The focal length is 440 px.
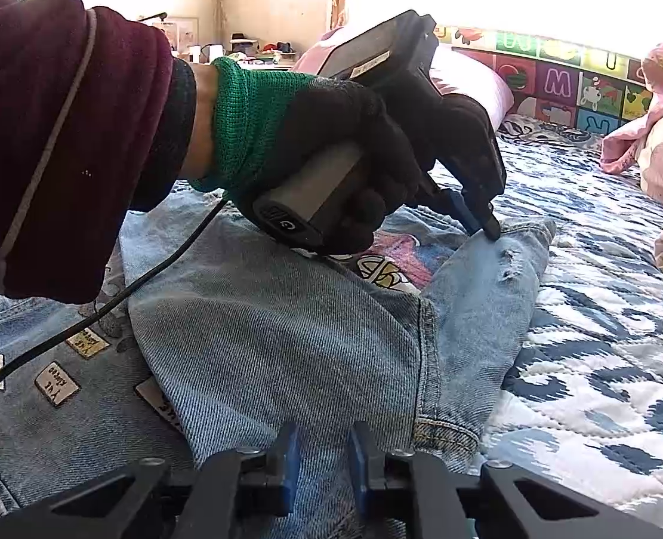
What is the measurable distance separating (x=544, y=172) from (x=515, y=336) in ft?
2.25

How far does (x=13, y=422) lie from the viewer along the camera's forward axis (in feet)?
0.47

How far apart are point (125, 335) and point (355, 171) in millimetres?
133

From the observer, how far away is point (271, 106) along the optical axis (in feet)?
0.62

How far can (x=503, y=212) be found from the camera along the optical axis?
437 mm

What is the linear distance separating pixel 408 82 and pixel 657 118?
874 mm

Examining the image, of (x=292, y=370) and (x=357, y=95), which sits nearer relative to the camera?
(x=292, y=370)

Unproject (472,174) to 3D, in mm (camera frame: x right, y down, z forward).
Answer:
(95, -66, 286)

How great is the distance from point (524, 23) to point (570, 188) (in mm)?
1210

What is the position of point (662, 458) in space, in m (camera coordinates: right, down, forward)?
(0.143, 0.074, 0.138)

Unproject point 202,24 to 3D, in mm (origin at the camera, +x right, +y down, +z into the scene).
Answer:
(-662, -1316, 2030)

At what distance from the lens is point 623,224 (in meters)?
0.48

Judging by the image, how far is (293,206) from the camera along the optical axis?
0.658 ft

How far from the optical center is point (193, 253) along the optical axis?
0.26 metres

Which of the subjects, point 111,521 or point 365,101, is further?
point 365,101

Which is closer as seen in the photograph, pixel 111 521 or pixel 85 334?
pixel 111 521

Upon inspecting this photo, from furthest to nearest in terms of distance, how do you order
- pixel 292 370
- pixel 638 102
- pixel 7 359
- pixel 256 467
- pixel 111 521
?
pixel 638 102 > pixel 7 359 > pixel 292 370 > pixel 256 467 > pixel 111 521

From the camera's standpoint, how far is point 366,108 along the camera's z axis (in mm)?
199

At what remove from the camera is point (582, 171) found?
887 mm

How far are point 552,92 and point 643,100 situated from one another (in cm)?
35.2

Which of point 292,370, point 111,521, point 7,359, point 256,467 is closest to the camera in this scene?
point 111,521

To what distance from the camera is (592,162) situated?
3.697ft
